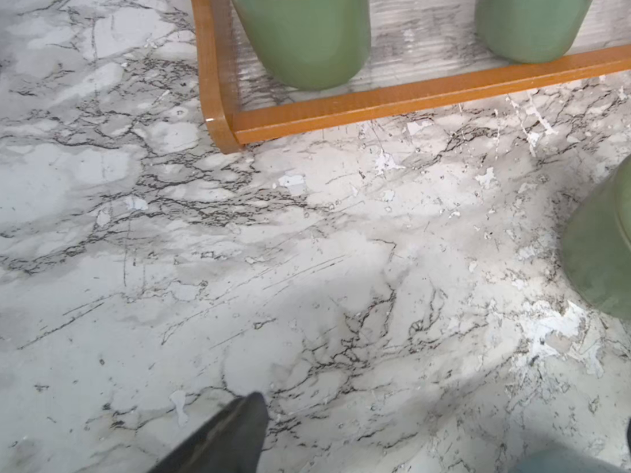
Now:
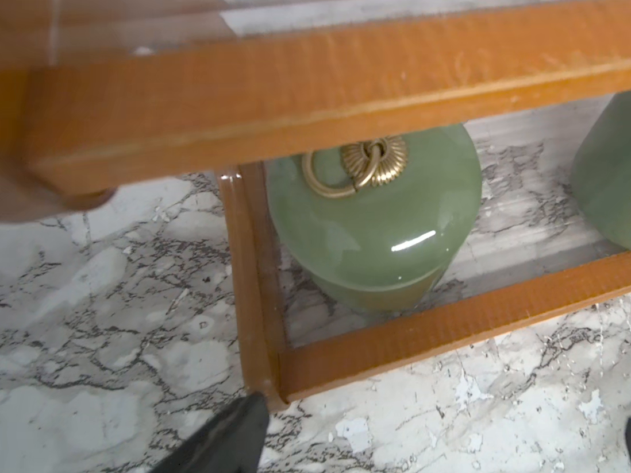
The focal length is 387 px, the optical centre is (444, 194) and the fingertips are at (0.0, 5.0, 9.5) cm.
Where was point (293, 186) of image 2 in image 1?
out of view
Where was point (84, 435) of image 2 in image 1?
[88, 175]
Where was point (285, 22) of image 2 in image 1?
out of view
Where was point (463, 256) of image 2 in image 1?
[384, 72]
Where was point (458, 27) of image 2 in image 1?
out of view
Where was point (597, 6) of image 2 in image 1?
out of view
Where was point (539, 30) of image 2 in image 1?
out of view
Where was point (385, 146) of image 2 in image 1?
out of view
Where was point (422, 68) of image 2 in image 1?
out of view
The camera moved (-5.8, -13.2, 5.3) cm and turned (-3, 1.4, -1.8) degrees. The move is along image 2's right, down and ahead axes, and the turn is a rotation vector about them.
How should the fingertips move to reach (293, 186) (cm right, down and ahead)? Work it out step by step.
Same point in image 1: out of view, so can't triangulate
Estimated depth: about 12.7 cm
Right of the camera = (x - centre x) * depth / focal length = (293 - 444) * 12.7 / 387 = -5.0 cm
Down from the camera = (y - centre y) * depth / focal length = (186 - 194) * 12.7 / 387 = -0.3 cm
Offset = (right, down, depth) - fingertips = (-5.0, -0.3, 12.7) - (0.0, 5.0, 9.5) = (-5.0, -5.3, 3.2) cm
Between the fingers? no
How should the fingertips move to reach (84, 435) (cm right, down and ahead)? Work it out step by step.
Same point in image 1: (88, 175)
Lens distortion: small
Corrected for the turn = (88, 175) rotated by (3, -1.4, 1.8) degrees = (69, 142)
Parallax in y = 142 - 435 = -293 px
Pixels from centre = 142 - 194 = -52 px
Depth = (focal length * move down - pixels from centre * move ahead) / parallax = (387 * (-13.2) - (-52) * 5.3) / (-293) = (-5108.4 - (-275.6)) / (-293) = -4832.8 / (-293) = 16.5 cm
Right of the camera: about -15.4 cm
Down from the camera: about 9.7 cm
Offset = (right, down, depth) - fingertips = (-15.4, 9.7, 16.5) - (0.0, 5.0, 9.5) = (-15.4, 4.7, 7.0) cm
Between the fingers? no
